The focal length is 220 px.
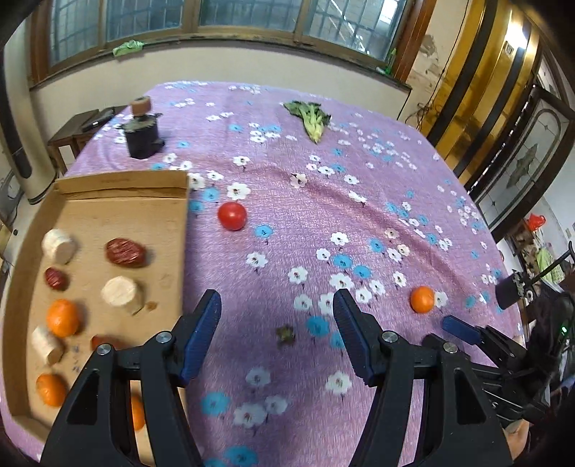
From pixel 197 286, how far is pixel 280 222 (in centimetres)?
11.8

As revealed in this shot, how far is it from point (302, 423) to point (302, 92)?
0.733 metres

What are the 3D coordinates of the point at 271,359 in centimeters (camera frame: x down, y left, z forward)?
(10.5, 0.4, 16.8)

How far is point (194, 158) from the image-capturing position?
0.290m

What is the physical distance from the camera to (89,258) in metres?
0.173

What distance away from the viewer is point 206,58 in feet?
2.881

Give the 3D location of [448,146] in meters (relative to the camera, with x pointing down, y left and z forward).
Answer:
(-0.577, -1.106, 1.021)

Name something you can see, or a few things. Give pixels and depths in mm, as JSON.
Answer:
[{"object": "small dark scrap", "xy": [285, 335], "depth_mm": 183}, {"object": "shallow cardboard tray", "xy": [118, 187], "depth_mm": 216}, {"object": "leafy green vegetable", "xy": [309, 119], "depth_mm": 411}, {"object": "loose orange", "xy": [423, 299], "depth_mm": 206}, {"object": "cork-like knob", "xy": [141, 107], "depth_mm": 237}, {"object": "red tomato", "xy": [232, 216], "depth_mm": 225}]

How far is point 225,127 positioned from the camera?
0.370 m

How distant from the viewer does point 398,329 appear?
0.201 m

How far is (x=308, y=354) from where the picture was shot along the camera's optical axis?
0.176 metres

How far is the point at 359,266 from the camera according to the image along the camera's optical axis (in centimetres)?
24.1

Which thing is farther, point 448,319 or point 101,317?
point 448,319

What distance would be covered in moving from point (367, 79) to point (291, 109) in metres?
0.999

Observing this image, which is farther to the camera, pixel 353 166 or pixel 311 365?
pixel 353 166

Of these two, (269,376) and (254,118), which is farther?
(254,118)

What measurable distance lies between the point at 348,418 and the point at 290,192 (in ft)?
0.853

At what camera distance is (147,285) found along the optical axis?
180 mm
